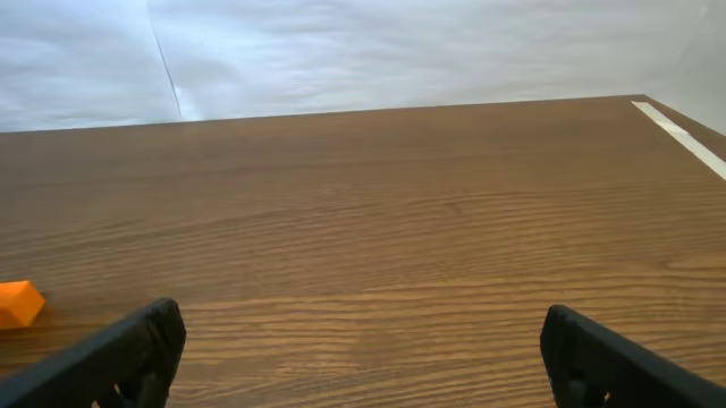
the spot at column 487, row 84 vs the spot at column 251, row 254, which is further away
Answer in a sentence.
The spot at column 487, row 84 is further away.
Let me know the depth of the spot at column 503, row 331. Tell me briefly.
Somewhere near 0.284 m.
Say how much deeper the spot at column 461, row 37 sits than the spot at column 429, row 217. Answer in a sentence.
I'd say 0.176 m.
